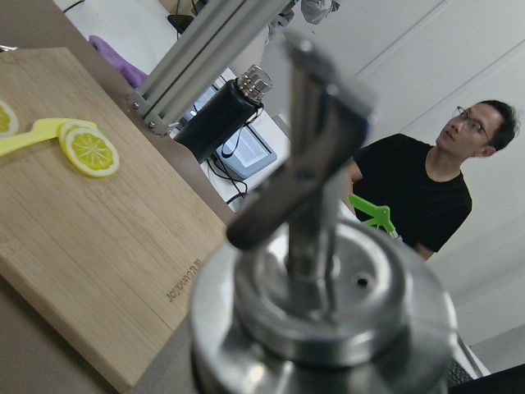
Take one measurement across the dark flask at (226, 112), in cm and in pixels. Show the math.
Real size ≈ 6.8 cm
Edge pixels: (212, 98), (241, 127)
Apparent size = √((241 - 212)² + (127 - 98)²) = 41 px
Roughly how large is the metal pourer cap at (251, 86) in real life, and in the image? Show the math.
Real size ≈ 5.1 cm
Edge pixels: (244, 95), (265, 73)
Apparent size = √((265 - 244)² + (95 - 73)²) = 30 px
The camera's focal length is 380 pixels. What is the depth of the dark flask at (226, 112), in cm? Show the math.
Distance from the camera = focal length · real size / apparent size = 380 · 6.8 / 41 = 63.0 cm
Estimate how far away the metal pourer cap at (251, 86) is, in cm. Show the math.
Distance from the camera = focal length · real size / apparent size = 380 · 5.1 / 30 = 64.6 cm
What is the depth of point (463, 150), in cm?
140.3
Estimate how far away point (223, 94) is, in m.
0.627
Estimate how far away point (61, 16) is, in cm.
52.1
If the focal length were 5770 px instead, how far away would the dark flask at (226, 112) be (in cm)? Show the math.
Distance from the camera = focal length · real size / apparent size = 5770 · 6.8 / 41 = 957.0 cm
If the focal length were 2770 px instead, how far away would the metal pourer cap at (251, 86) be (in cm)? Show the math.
Distance from the camera = focal length · real size / apparent size = 2770 · 5.1 / 30 = 470.9 cm
